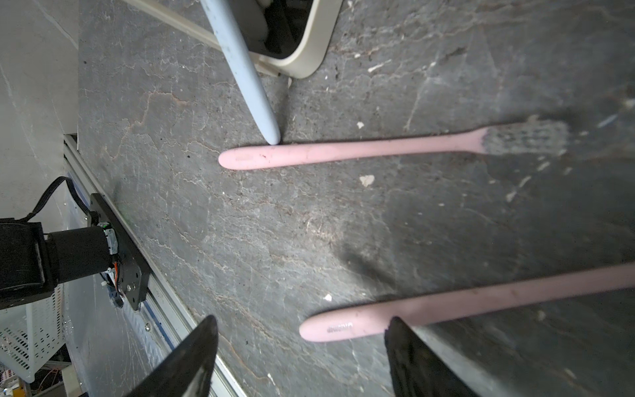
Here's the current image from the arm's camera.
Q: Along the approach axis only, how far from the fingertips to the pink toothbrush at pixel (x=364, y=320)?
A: 19 mm
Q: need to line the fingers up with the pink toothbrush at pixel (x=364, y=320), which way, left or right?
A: right
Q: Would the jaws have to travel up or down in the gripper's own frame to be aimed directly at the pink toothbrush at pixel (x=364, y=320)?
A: down
